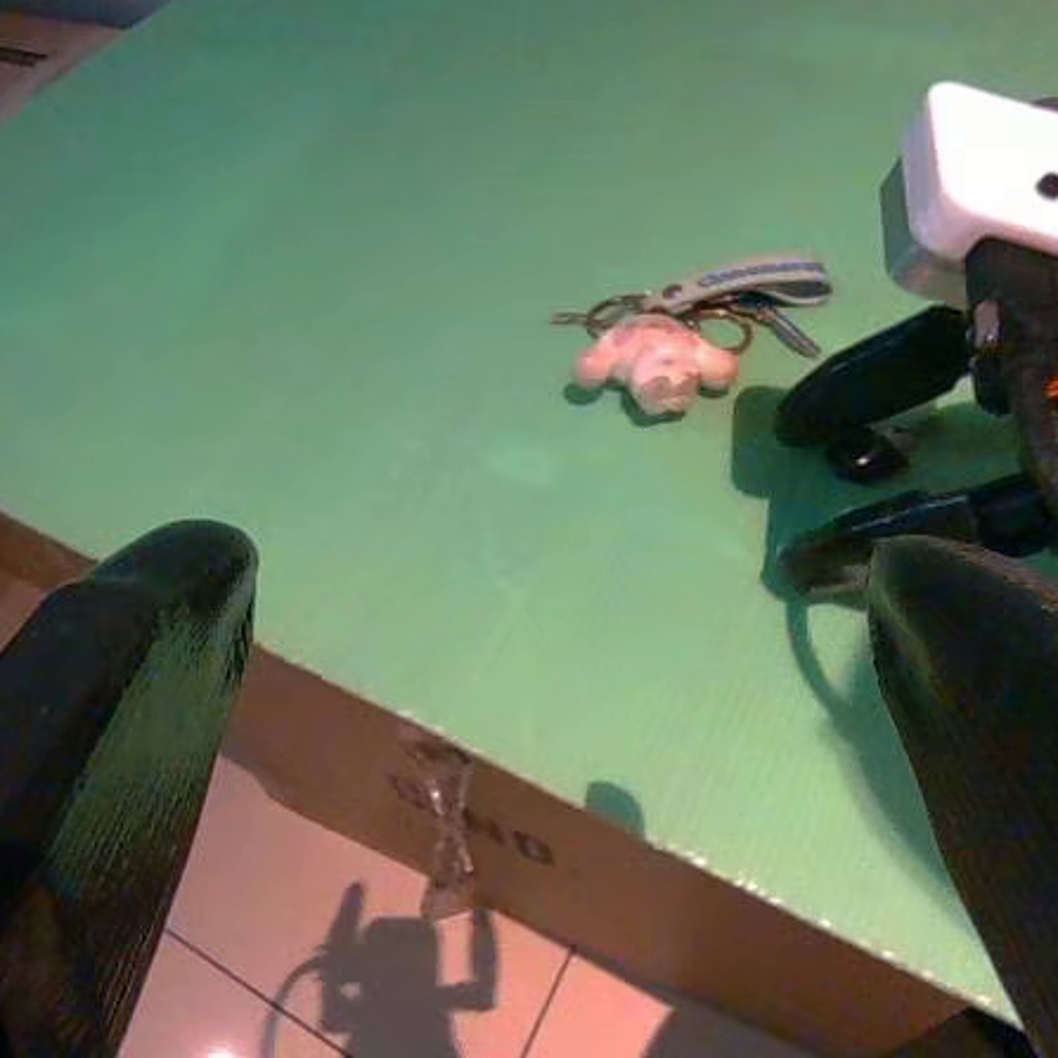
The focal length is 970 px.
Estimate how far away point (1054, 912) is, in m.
0.07
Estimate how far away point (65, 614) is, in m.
0.07
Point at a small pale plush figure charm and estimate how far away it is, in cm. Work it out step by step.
Pixel: (649, 353)
Opposite edges: (597, 339), (715, 389)
Span in the image = sqrt((715 - 597)^2 + (389 - 339)^2) = 128 px
True span: about 4.3 cm
Distance from the camera = focal length * true span / span in the image = 970 * 4.3 / 128 = 32.6 cm
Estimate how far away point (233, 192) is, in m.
0.43
